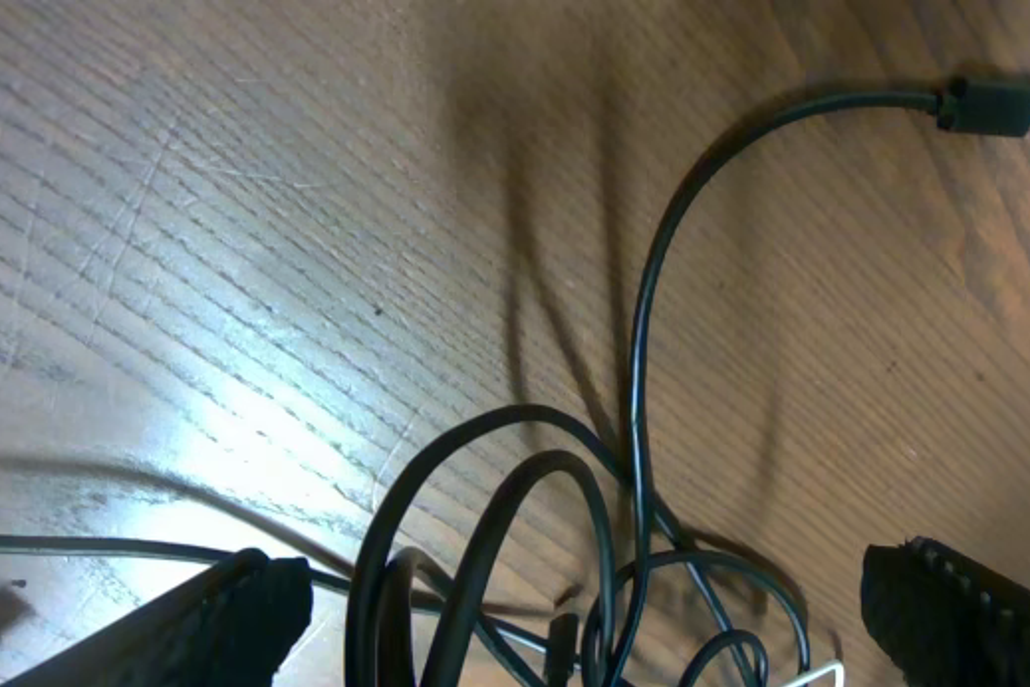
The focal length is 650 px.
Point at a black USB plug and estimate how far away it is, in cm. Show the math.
Location: (987, 108)
Edges: (1002, 136), (1007, 84)
Apparent span = √((1007 - 1002)² + (136 - 84)²) = 52 px
Actual span ≈ 1.5 cm
Distance = focal length × actual span / apparent span = 650 × 1.5 / 52 = 18.8 cm
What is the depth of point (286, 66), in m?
0.151
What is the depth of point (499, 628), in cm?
22.1
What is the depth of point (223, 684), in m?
0.079
